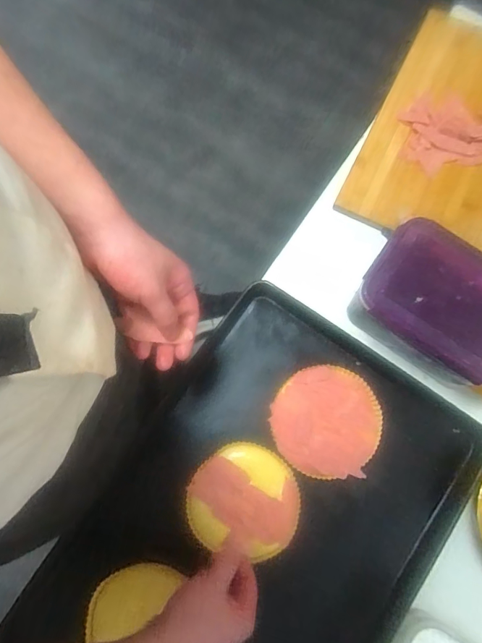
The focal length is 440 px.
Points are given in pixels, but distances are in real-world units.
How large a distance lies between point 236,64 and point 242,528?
183.7 centimetres

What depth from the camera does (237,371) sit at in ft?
2.074

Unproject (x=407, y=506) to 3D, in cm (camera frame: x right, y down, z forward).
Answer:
(22.9, 25.7, 60.1)

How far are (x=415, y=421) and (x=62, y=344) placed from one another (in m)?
0.512

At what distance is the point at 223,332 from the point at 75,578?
37.5 cm

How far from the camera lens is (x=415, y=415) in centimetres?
62.2

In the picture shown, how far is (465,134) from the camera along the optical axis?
704mm

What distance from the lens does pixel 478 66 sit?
28.97 inches

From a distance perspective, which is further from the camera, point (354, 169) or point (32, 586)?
point (354, 169)

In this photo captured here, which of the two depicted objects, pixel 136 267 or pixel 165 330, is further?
pixel 165 330

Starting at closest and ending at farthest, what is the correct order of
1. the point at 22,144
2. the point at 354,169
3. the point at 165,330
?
the point at 22,144 → the point at 165,330 → the point at 354,169

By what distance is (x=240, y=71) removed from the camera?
182.5 cm

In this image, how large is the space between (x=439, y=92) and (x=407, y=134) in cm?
9.4

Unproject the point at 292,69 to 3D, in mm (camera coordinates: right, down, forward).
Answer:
(204, -1004, 1811)

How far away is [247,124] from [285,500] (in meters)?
1.559

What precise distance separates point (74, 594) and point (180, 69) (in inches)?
74.71

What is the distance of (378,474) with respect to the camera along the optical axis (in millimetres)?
626

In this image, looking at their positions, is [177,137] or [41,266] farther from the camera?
[177,137]

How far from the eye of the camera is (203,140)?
1.770 metres

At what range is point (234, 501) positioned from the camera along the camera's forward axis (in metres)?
0.564

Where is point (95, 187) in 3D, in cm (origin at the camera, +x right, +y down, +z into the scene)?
(-12.3, -11.1, 36.9)

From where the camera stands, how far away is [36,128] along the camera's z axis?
0.339 meters

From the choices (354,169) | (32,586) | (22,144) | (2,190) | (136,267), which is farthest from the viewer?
(354,169)
